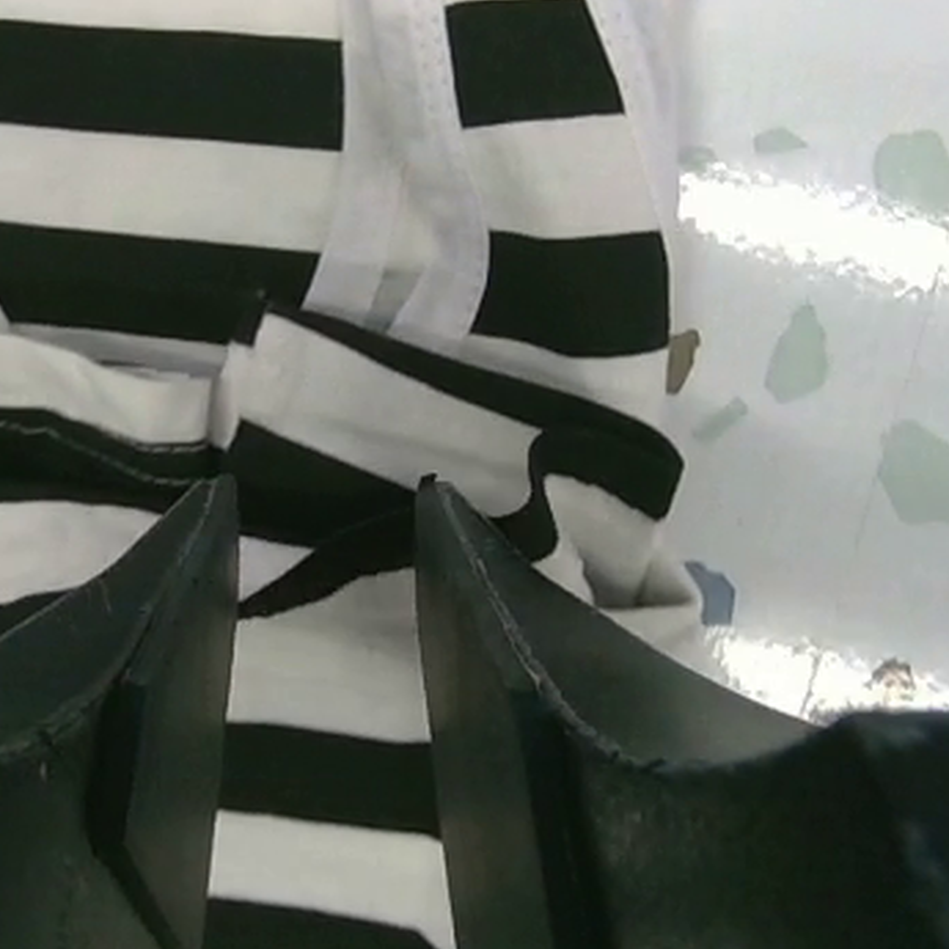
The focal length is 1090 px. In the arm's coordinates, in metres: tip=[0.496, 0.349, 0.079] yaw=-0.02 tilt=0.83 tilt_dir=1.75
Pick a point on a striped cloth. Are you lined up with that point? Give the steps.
Striped cloth: at (166, 160)
Going straight down, the gripper lands at: (369, 468)
Offset right in the image ≈ -0.043 m
Offset up in the image ≈ 0.055 m
Image right, in the arm's axes = (cos(yaw), sin(yaw)) = (cos(-0.02), sin(-0.02)) = (1.000, -0.020)
Image up, in the arm's axes = (-sin(yaw), cos(yaw)) = (0.020, 1.000)
Move = offset right × image right + offset up × image up = -0.043 × (1.000, -0.020) + 0.055 × (0.020, 1.000) = (-0.042, 0.056) m
New position = tip + move = (0.496, 0.349) + (-0.042, 0.056) = (0.454, 0.405) m
Distance to move = √((-0.042)² + 0.056²) = 0.070 m
Lined up (within 0.02 m)? 0.070 ≥ 0.02, so no
